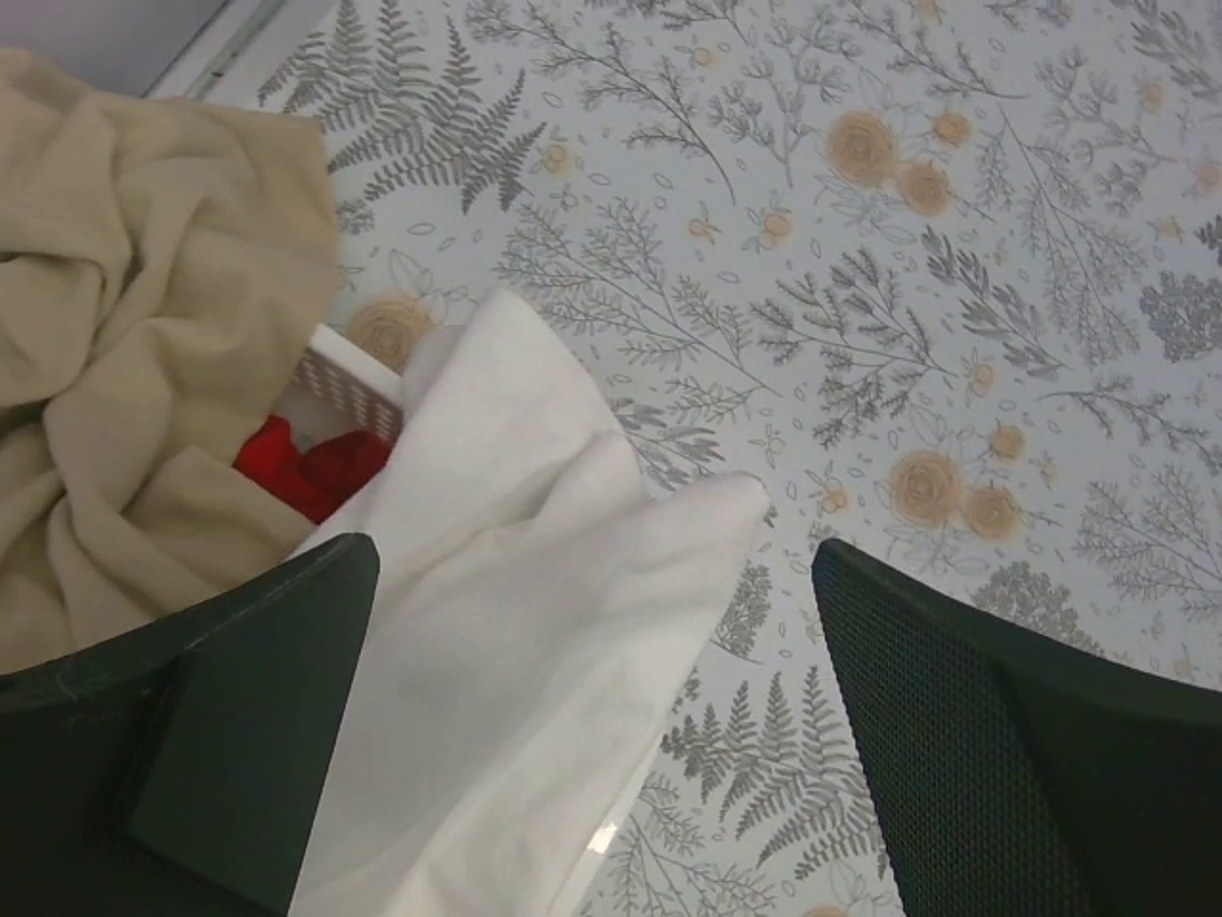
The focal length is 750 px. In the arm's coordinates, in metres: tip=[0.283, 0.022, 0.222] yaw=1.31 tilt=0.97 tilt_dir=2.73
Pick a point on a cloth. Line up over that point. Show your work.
Cloth: pixel (167, 228)
Going straight down, the gripper lands at: (536, 545)
Gap right in the image: about -0.118 m
Gap up in the image: about 0.102 m
Image right, in the arm's axes = (cos(yaw), sin(yaw)) = (cos(1.31), sin(1.31)) = (0.258, 0.966)
Image up, in the arm's axes = (-sin(yaw), cos(yaw)) = (-0.966, 0.258)
Move = gap right * image right + gap up * image up = -0.118 * (0.258, 0.966) + 0.102 * (-0.966, 0.258) = (-0.129, -0.088) m
Target = tip + move = (0.283, 0.022) + (-0.129, -0.088) = (0.154, -0.066) m
Distance to move = sqrt((-0.129)^2 + (-0.088)^2) = 0.156 m
Lined up to begin with (within 0.02 m)? 0.156 >= 0.02, so no
